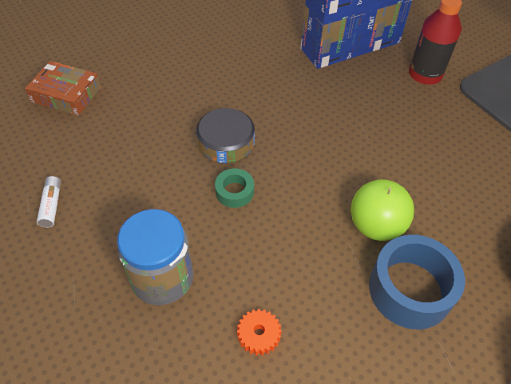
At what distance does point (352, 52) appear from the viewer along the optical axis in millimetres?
880

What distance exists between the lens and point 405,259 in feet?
2.125

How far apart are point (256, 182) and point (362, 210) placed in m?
0.165

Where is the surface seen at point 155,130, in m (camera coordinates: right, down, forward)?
(-0.153, -0.095, 0.784)

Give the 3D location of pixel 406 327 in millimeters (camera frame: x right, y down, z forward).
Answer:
(177, 159, 602)

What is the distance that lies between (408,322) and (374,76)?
440 mm

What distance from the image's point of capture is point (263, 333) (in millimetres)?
583

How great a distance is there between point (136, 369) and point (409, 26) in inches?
29.71

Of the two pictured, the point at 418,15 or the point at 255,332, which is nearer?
the point at 255,332

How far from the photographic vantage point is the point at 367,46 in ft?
2.907

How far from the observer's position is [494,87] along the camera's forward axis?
837 millimetres

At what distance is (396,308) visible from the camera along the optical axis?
581mm

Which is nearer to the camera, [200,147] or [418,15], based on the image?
[200,147]

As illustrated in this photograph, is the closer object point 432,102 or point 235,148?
point 235,148

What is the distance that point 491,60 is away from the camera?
89.3 centimetres

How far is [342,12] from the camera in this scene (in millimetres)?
800

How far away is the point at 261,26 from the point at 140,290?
56.6 cm
